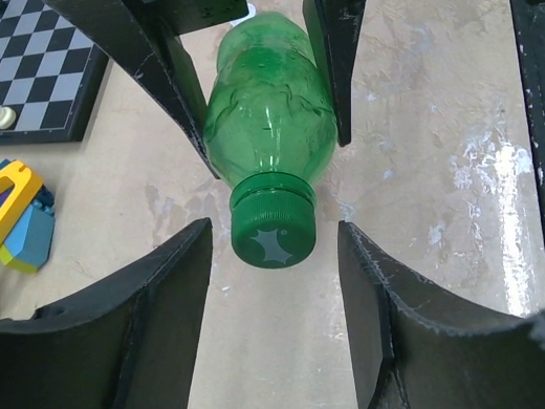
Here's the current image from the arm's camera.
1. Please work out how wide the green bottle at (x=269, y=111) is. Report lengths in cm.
5.6 centimeters
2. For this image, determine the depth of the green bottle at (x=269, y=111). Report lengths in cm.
16.1 centimeters
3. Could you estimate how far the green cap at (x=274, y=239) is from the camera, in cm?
13.6 centimeters
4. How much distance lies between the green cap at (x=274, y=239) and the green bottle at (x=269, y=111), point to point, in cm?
5.2 centimeters
